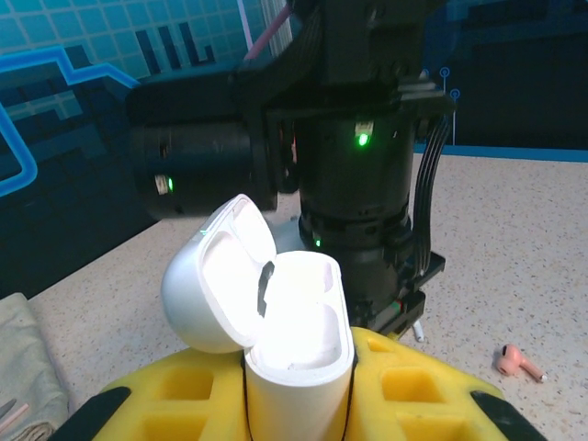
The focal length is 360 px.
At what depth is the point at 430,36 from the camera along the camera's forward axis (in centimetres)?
62.2

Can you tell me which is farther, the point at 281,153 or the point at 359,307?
the point at 359,307

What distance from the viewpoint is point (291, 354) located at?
69mm

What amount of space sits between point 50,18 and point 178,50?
0.196m

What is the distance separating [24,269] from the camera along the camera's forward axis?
1.608ft

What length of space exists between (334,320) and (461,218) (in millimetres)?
436

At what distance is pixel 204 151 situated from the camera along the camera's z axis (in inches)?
5.77

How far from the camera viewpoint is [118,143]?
56.8 centimetres

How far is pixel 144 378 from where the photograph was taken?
6.4 centimetres

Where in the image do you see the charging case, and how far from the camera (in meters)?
[299, 322], 0.076 meters

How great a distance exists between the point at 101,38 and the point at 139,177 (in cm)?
50.3

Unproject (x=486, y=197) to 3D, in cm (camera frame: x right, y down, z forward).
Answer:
(26.4, -3.0, 48.7)

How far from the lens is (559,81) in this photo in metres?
0.546

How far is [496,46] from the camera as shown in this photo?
0.572 m

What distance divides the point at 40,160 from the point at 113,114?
4.96 inches

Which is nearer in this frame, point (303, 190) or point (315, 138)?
point (315, 138)

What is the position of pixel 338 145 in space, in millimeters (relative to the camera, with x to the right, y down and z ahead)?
(18, -30, 145)

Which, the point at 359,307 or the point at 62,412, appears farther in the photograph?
the point at 62,412
